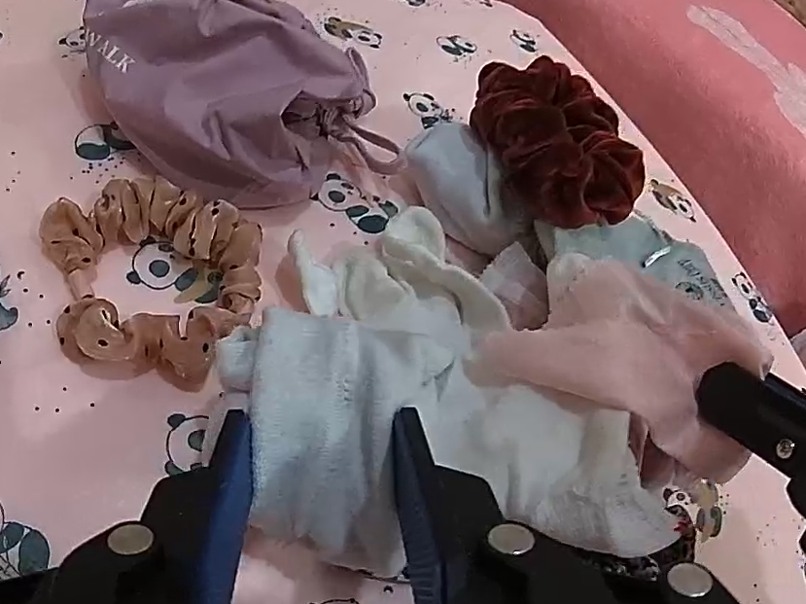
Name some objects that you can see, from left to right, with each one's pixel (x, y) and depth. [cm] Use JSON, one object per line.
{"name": "beige satin scrunchie", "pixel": [215, 233], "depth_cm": 19.4}
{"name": "dark red velvet scrunchie", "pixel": [557, 144], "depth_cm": 19.6}

